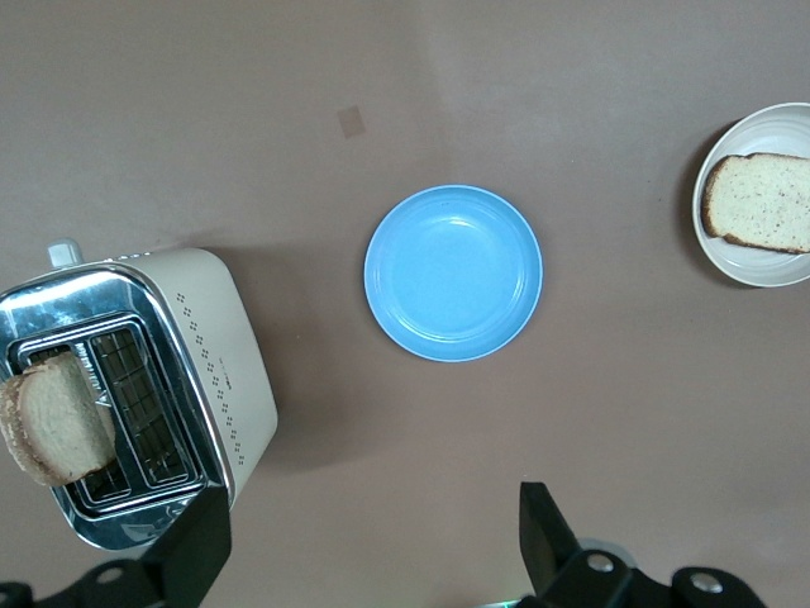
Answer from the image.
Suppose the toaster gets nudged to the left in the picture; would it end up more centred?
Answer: no
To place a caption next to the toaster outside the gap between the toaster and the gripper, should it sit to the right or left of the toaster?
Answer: left
